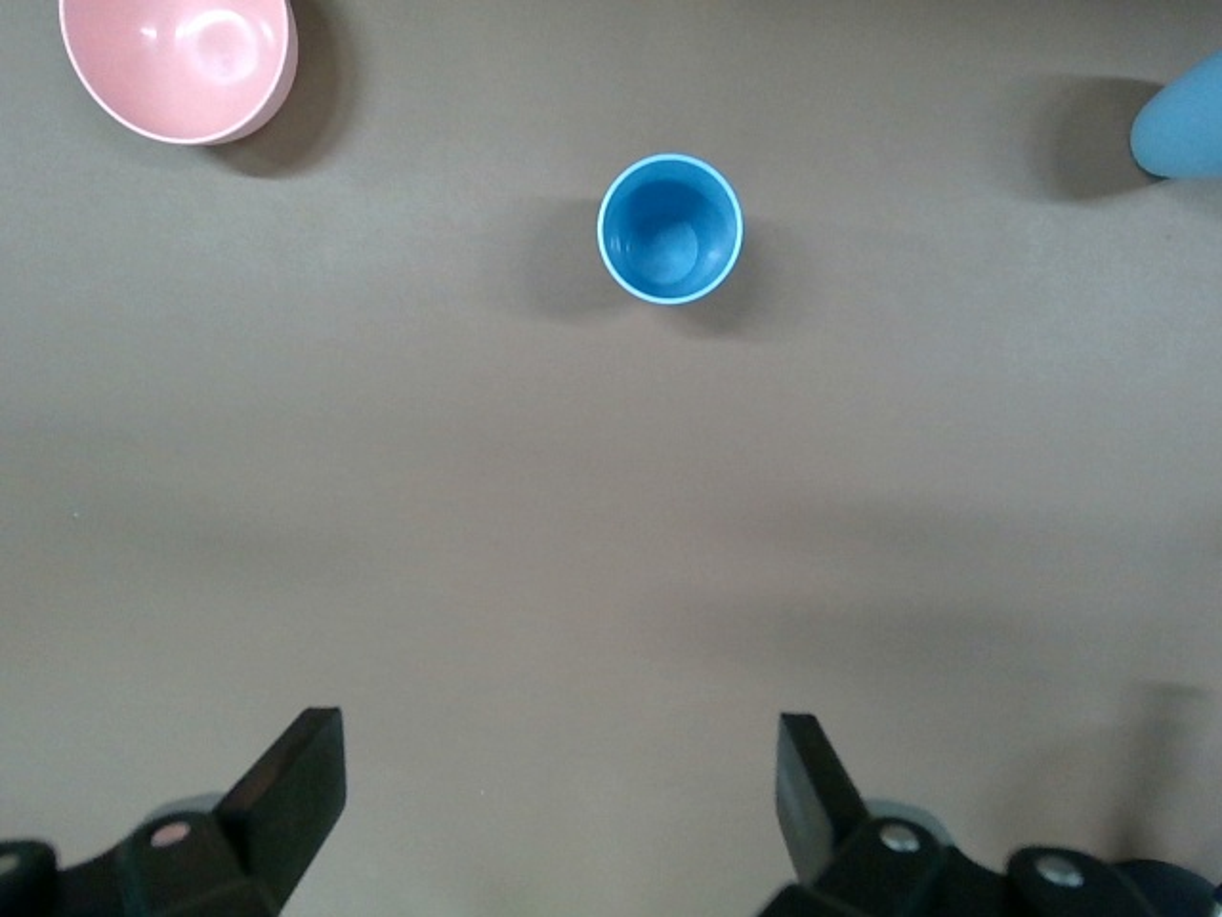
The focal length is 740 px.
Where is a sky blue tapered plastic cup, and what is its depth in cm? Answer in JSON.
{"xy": [673, 214], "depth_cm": 48.5}
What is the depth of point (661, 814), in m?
0.583
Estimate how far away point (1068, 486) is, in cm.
52.6
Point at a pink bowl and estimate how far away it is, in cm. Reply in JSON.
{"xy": [188, 71], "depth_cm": 47.7}
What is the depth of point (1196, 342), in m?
0.506
